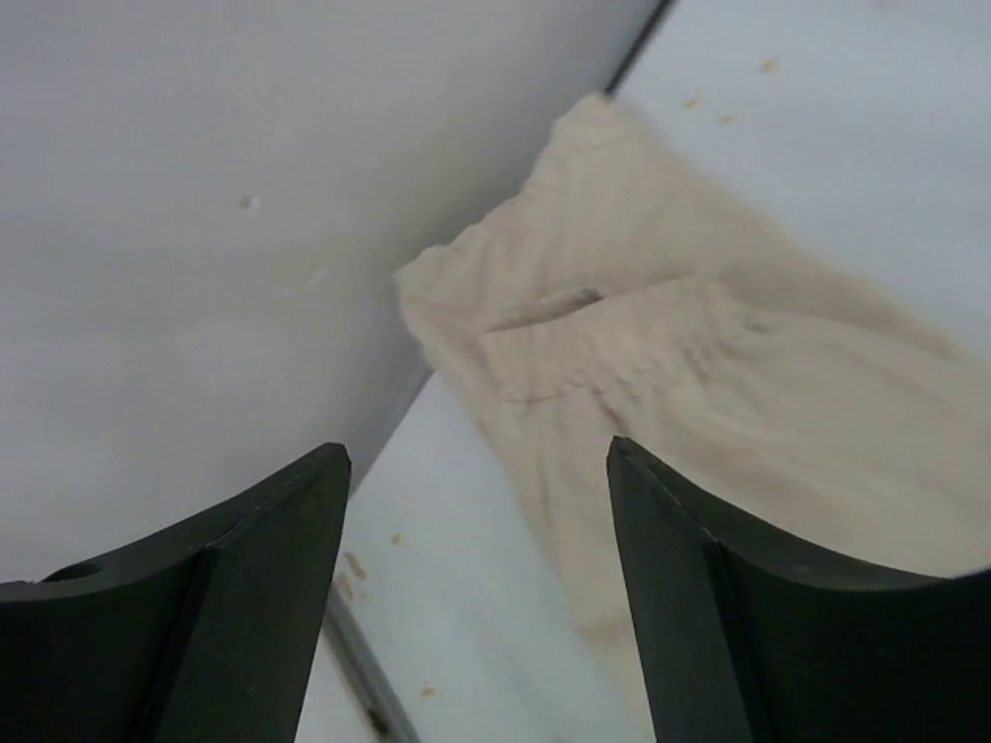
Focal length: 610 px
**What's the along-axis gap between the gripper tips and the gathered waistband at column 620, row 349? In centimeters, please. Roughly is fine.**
13 centimetres.

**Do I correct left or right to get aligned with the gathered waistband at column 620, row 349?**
My answer: right.

